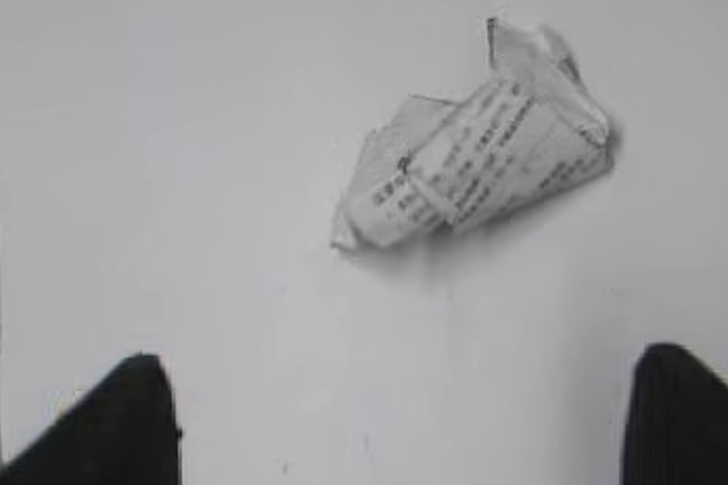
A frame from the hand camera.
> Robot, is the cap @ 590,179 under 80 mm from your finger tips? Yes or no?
No cap in view, so I can't say.
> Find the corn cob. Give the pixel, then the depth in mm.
I can't see the corn cob here.
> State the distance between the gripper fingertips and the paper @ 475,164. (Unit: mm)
124 mm
